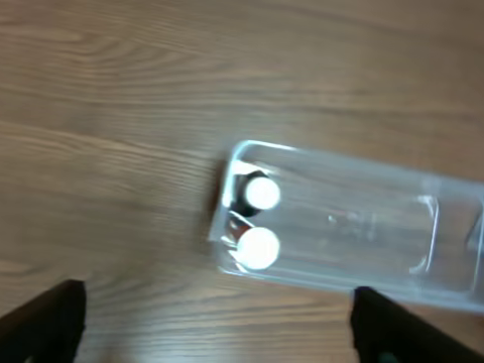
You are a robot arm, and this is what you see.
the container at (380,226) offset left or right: right: 22 cm
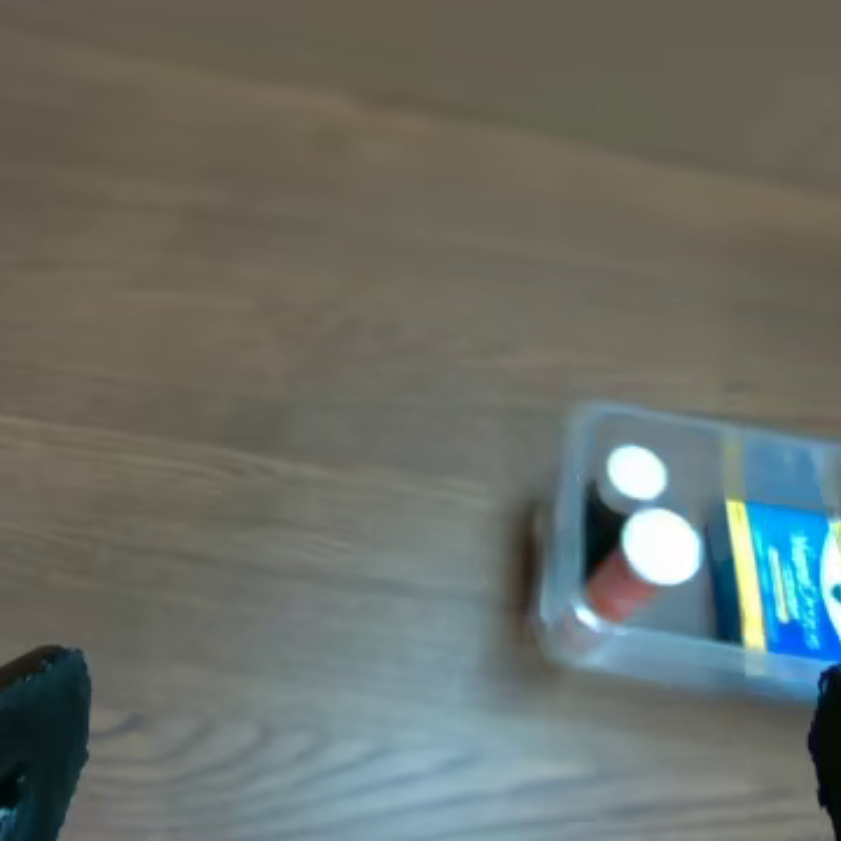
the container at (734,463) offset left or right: right: 17 cm
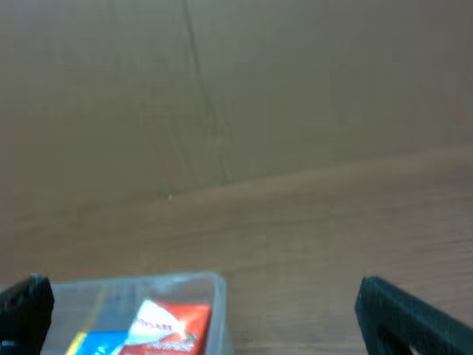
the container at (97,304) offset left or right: left: 11 cm
